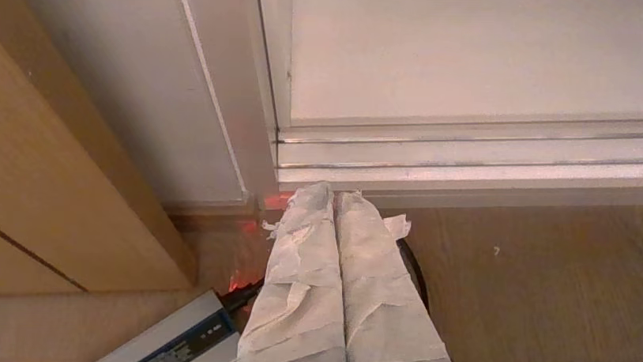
The wooden floor at (564, 288) is at a depth of 71.8 centimeters.
The camera is separated from the sill track at (515, 155) by 76.1 centimeters.
From the camera's viewpoint, the closer of pixel (364, 102) and pixel (167, 90) is pixel (167, 90).
The estimated depth of pixel (475, 95) from the camera is 80.4 centimeters.
In camera coordinates, pixel (611, 111) has a depth of 79.4 centimeters.
In this image, the depth of pixel (564, 61) is roughly 83.1 centimeters.
From where the picture was taken, pixel (482, 118) is about 79.2 centimeters away.
Along the camera's viewing axis, pixel (449, 269) is 72.7 centimeters out.
